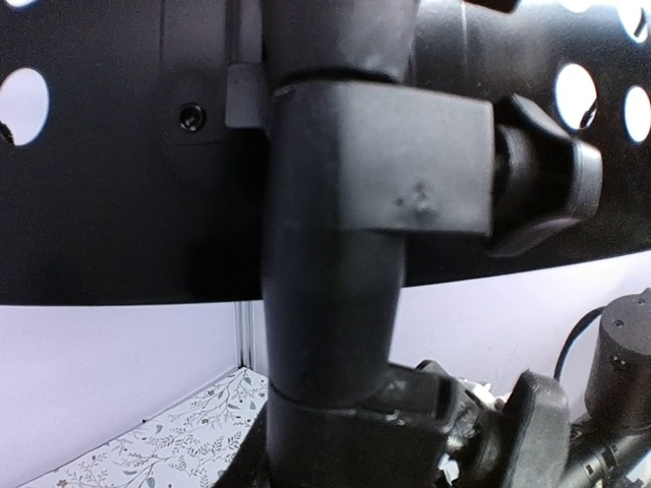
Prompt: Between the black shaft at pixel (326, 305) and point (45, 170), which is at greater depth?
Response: point (45, 170)

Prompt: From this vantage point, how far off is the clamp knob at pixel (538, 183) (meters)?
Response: 0.049 meters

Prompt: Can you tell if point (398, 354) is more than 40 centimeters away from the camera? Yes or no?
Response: yes

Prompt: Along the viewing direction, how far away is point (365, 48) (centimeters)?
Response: 3.8 centimeters

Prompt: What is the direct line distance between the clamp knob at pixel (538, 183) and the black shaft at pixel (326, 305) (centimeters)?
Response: 3.9 centimeters

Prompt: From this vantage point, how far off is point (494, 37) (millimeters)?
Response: 72 millimeters

